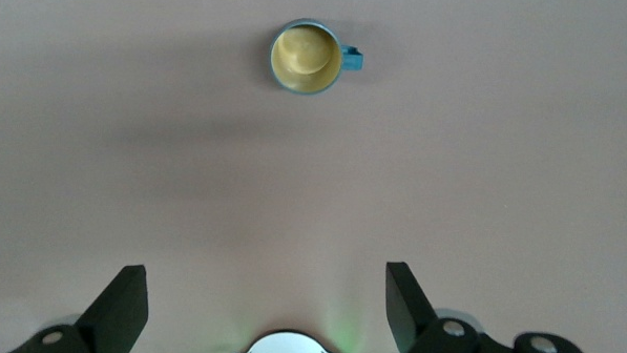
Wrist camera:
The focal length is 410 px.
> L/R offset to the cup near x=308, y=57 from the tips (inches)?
1.3 in right
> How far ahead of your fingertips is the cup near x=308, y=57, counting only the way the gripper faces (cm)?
38.4 cm
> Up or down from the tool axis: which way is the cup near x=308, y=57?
up
